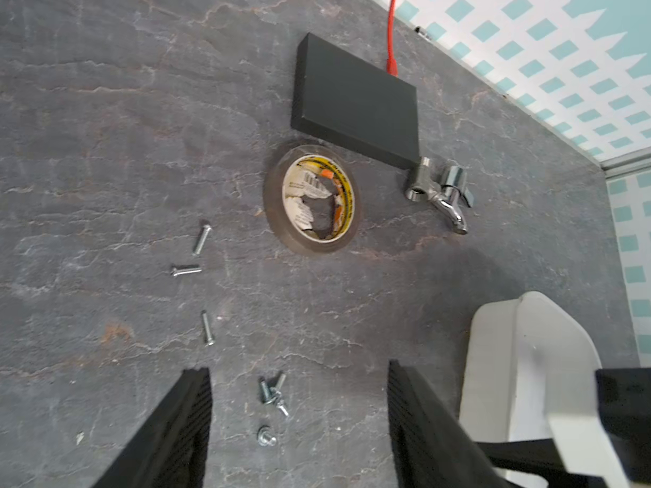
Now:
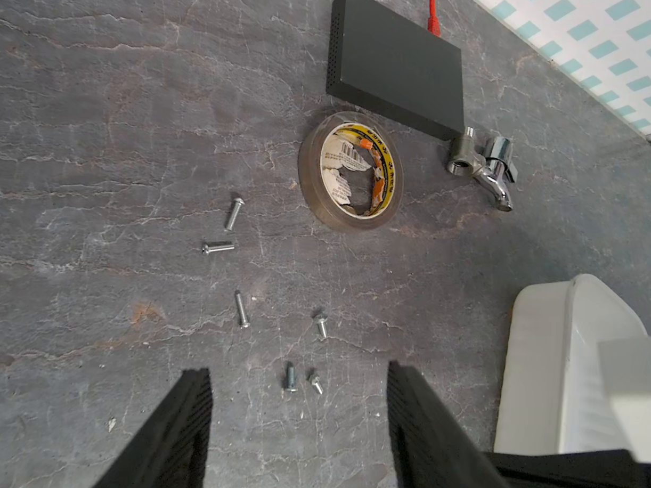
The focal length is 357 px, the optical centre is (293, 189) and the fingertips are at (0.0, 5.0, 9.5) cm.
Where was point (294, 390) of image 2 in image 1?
[257, 405]
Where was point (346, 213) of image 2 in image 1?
[307, 238]
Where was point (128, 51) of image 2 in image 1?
[107, 93]
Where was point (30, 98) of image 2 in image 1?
[14, 136]
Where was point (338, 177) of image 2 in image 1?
[300, 204]
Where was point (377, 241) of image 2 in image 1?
[339, 263]
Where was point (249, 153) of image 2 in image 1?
[217, 183]
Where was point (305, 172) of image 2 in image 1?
[270, 200]
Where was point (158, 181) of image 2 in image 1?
[131, 209]
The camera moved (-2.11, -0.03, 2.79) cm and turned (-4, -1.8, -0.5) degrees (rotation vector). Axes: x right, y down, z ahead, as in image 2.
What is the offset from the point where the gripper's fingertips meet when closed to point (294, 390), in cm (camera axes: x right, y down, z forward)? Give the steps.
Match in image 1: (257, 405)
Lens distortion: small
Without the rotation = (257, 405) rotated by (4, 1.8, 0.5) degrees = (268, 372)
Shift in x = 268 - 294 = -26 px
Pixels from centre = 268 - 293 = -25 px
Depth = (focal length * move right - pixels from centre * move ahead) / shift = (357 * (-2.11) - (-25) * 2.79) / (-26) = (-753.27 - (-69.75)) / (-26) = -683.52 / (-26) = 26.3 cm
Right of the camera: about 0.1 cm
Down from the camera: about 13.9 cm
From the fingertips = (right, down, depth) - fingertips = (0.1, 13.9, 26.3) - (0.0, 5.0, 9.5) = (0.1, 8.9, 16.8) cm
If I closed now, would that point be between the fingertips? no
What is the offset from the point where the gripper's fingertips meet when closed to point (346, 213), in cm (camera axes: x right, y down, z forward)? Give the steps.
Match in image 1: (307, 238)
Lens distortion: small
Without the rotation = (307, 238) rotated by (4, 1.8, 0.5) degrees = (318, 213)
Shift in x = 318 - 346 = -28 px
Pixels from centre = 318 - 293 = 25 px
Depth = (focal length * move right - pixels from centre * move ahead) / shift = (357 * (-2.11) - 25 * 2.79) / (-28) = (-753.27 - 69.75) / (-28) = -823.02 / (-28) = 29.4 cm
Right of the camera = (x - centre x) * depth / focal length = (346 - 293) * 29.4 / 357 = 4.4 cm
Down from the camera = (y - centre y) * depth / focal length = (213 - 189) * 29.4 / 357 = 2.0 cm
From the fingertips = (right, down, depth) - fingertips = (4.4, 2.0, 29.4) - (0.0, 5.0, 9.5) = (4.4, -3.0, 19.9) cm
If I closed now, would that point be between the fingertips? no
